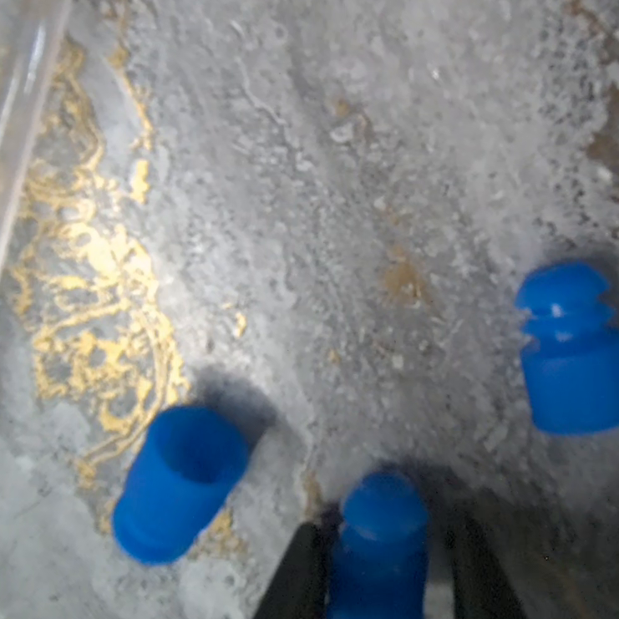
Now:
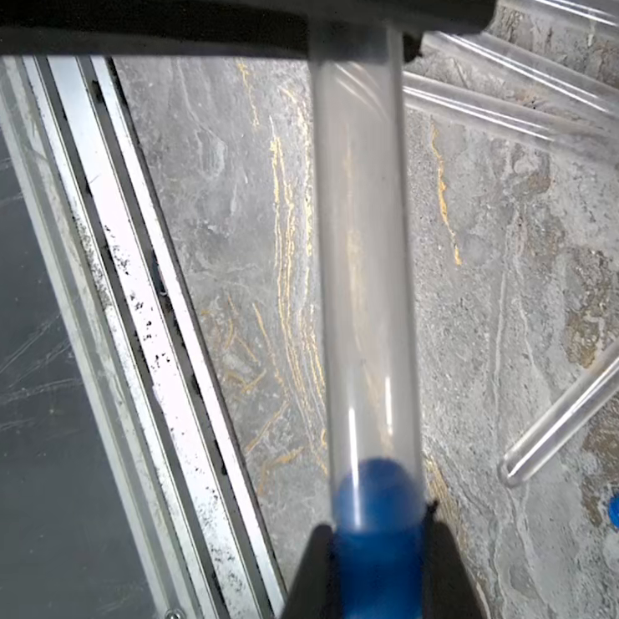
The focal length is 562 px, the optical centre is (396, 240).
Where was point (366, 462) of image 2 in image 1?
moved
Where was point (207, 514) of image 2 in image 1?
out of view
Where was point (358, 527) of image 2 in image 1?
moved
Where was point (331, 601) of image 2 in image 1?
on the gripper
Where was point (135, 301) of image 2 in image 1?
out of view
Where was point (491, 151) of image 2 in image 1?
out of view
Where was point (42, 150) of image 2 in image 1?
out of view
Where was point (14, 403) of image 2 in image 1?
out of view
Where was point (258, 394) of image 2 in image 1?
out of view
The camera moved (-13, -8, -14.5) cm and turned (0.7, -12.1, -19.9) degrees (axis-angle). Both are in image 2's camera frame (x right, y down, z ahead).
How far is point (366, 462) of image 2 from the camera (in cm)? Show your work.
In image 1: it moved, so can't triangulate
Depth ≈ 8.8 cm
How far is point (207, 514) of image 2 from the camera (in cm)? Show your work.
In image 1: out of view, so can't triangulate
Depth ≈ 31.7 cm
